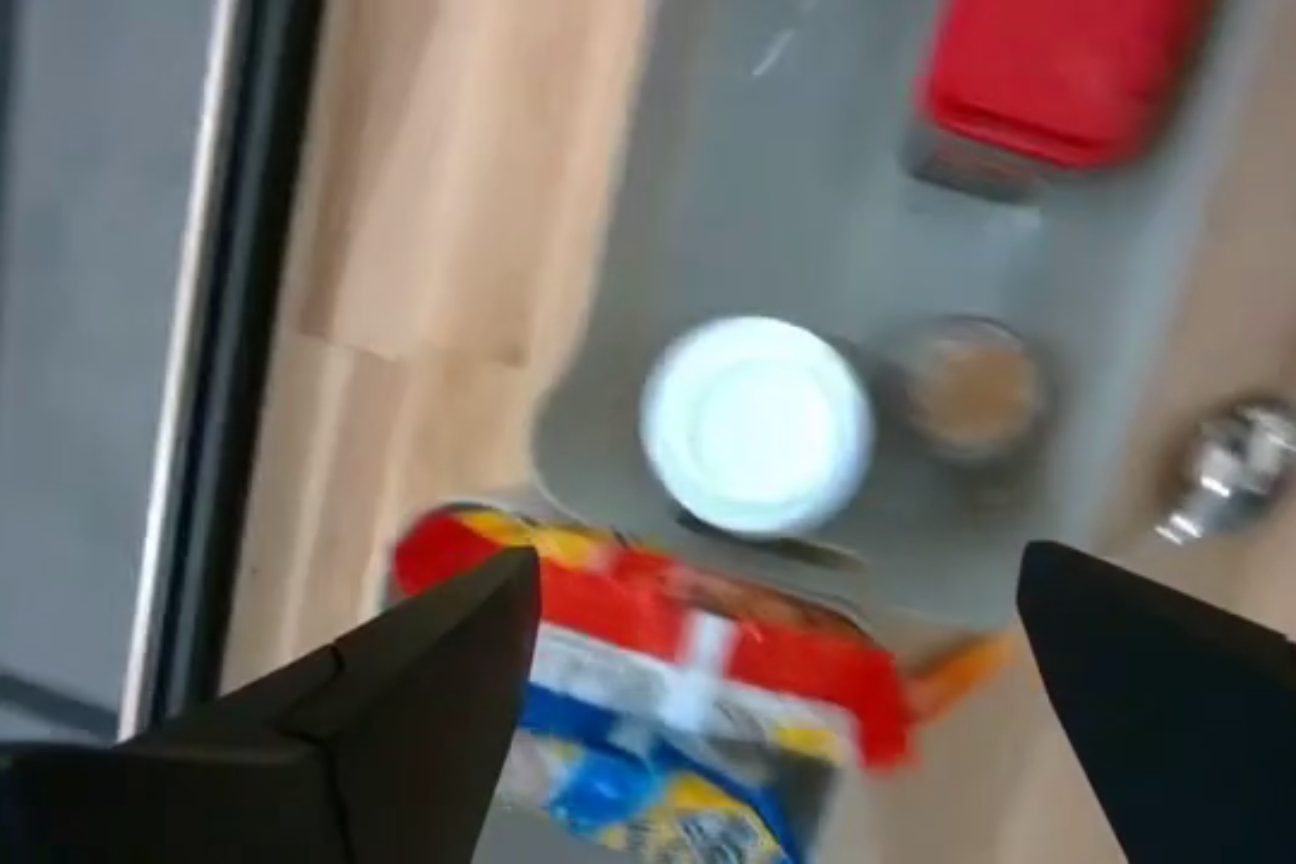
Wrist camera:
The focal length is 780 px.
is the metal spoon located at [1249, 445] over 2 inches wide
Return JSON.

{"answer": false}

